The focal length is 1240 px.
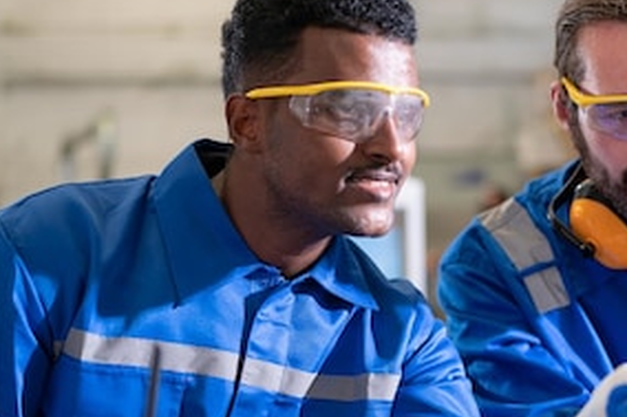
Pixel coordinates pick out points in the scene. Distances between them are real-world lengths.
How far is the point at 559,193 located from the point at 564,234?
0.08m

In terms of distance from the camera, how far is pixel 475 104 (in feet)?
29.3

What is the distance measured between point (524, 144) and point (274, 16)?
6.15m

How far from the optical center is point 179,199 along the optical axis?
153 cm

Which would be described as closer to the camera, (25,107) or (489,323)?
(489,323)

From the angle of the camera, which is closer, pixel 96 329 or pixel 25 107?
pixel 96 329

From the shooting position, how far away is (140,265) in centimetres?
148

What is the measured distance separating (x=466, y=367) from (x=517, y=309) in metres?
0.11

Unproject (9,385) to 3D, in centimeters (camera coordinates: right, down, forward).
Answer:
(-32, 19, 137)

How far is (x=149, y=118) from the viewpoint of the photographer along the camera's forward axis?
353 inches

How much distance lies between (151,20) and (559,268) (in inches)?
300

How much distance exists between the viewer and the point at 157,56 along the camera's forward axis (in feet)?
29.2

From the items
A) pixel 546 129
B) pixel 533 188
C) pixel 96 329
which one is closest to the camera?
pixel 96 329

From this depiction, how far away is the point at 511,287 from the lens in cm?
161

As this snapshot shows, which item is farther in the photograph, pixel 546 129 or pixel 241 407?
pixel 546 129

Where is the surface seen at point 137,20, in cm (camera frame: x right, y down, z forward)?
(-122, -132, 896)

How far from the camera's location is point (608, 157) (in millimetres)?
1574

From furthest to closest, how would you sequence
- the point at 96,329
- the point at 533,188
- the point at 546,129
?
the point at 546,129 → the point at 533,188 → the point at 96,329

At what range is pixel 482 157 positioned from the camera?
29.0ft

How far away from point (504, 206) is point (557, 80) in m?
0.19

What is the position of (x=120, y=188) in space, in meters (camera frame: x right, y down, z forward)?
(-0.24, -0.02, 1.58)

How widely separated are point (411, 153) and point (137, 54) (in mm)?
7622

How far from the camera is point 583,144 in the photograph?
5.37 ft
